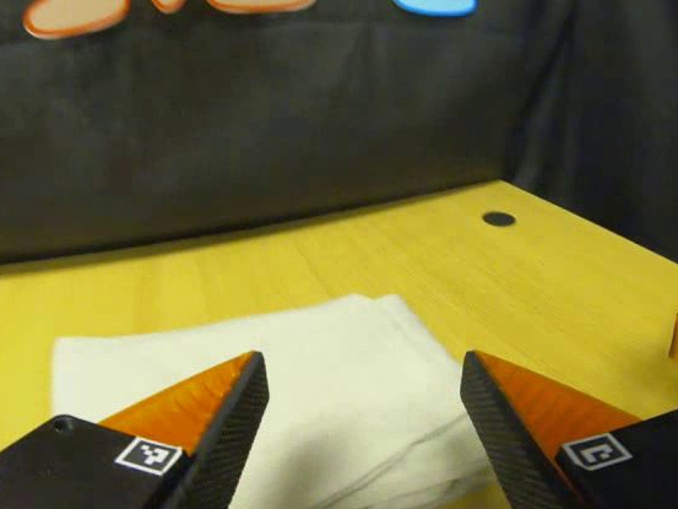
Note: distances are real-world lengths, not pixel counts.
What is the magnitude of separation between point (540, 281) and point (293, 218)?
13.12 inches

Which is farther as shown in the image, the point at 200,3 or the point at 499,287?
the point at 499,287

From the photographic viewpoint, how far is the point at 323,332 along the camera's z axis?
1.121 ft

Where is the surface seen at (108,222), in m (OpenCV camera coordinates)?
(-0.282, -0.033, 0.421)

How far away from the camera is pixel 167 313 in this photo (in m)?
0.392

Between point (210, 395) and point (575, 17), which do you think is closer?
point (210, 395)

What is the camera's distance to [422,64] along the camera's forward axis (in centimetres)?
43.5

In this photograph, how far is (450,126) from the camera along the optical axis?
512 millimetres

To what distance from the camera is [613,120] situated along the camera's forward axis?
0.641m

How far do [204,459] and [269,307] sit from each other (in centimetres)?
33.1

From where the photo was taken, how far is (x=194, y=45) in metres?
0.327

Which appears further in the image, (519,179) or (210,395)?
(519,179)

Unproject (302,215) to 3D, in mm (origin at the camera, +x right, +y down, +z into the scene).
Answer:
(-50, -59, 525)

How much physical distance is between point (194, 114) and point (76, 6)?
7.62 inches

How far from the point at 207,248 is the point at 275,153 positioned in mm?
167

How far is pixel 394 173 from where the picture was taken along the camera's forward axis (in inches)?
20.40

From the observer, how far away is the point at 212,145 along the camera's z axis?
1.340 feet

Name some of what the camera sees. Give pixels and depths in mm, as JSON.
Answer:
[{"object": "white trousers", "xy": [331, 395], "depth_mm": 279}, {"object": "wooden table", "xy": [564, 285], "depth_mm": 410}]
